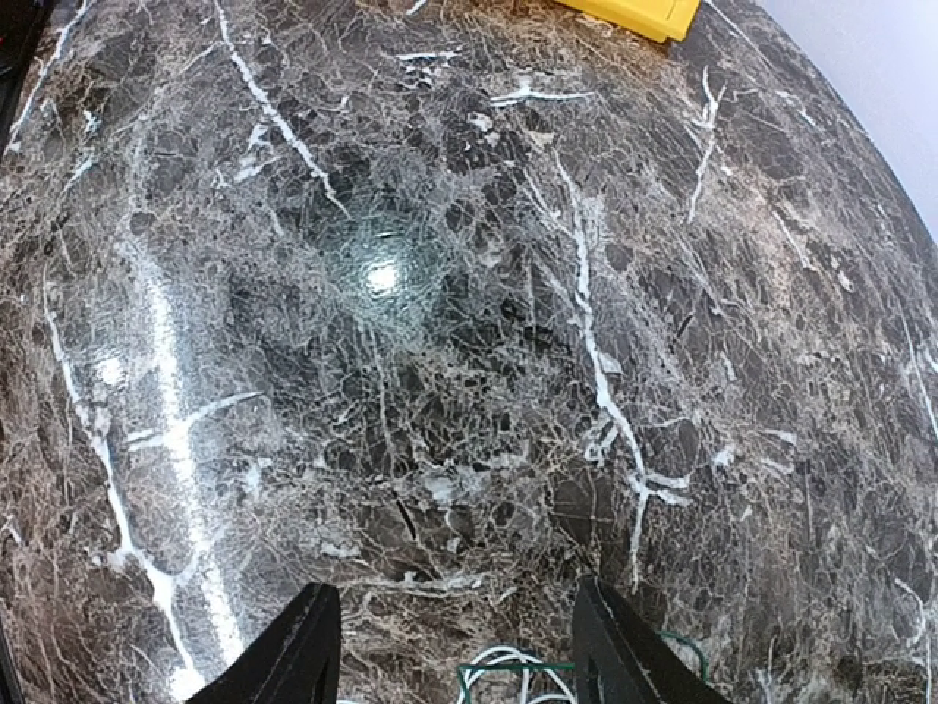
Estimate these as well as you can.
the yellow bin at (663,21) approach-axis distance ahead of gripper: 0.29 m
the yellow bin at (663,21) alignment move from the gripper's centerline: 0.14 m right; 0.18 m up
